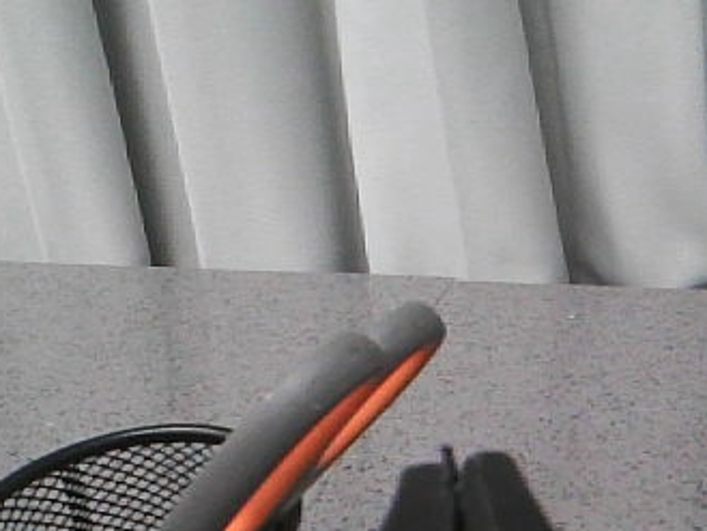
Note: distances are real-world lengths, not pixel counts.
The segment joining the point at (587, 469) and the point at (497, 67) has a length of 26.3 cm.
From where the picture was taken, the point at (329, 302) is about 64.1 cm away.
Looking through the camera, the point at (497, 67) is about 60.8 cm away.
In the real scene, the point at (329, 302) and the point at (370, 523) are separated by 23.1 cm, point to point.
